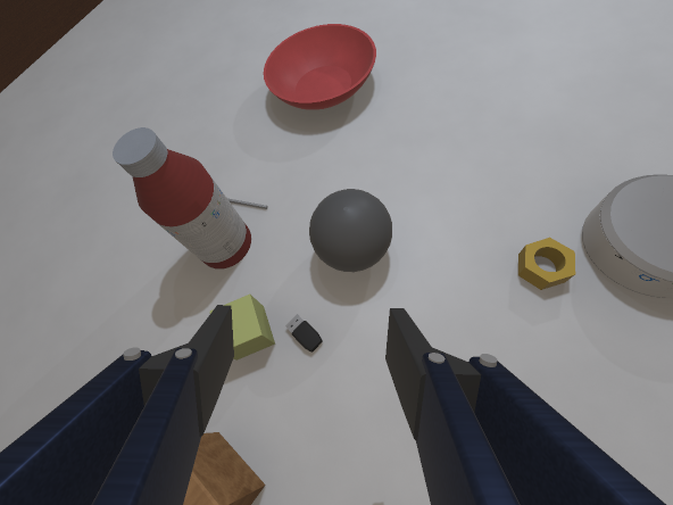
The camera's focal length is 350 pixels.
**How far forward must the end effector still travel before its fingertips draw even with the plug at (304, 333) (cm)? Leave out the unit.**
12

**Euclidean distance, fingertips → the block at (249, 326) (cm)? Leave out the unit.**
13

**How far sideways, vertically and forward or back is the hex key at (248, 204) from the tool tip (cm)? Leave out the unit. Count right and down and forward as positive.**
(-6, -2, 22)

